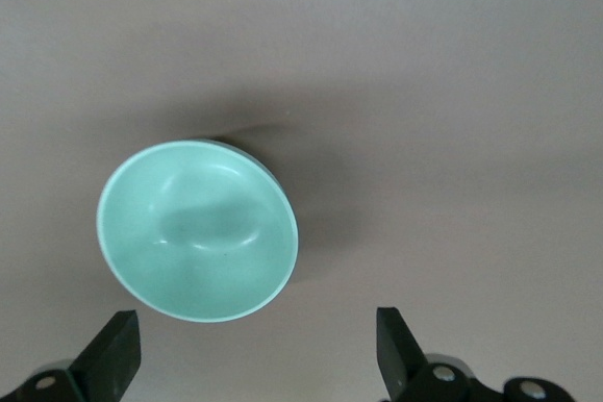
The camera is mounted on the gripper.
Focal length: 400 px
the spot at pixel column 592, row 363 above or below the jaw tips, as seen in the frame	below
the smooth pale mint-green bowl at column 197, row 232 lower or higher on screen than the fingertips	higher
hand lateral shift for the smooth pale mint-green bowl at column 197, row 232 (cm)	left by 5.8
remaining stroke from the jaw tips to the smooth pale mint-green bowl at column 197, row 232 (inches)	6.3
